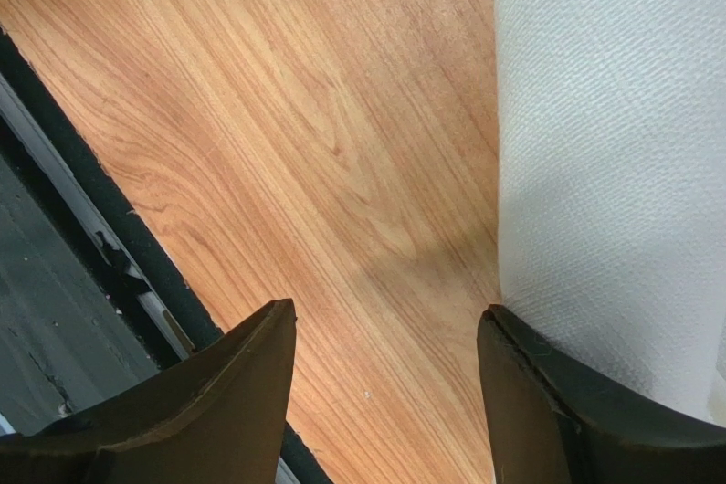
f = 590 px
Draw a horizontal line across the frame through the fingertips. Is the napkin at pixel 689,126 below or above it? In the frame, the napkin at pixel 689,126 is above the fingertips.
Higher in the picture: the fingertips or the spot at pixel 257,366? The fingertips are higher in the picture.
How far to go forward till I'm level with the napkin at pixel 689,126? It's 0.008 m.
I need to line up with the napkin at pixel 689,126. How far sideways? Estimate: 0.059 m right.
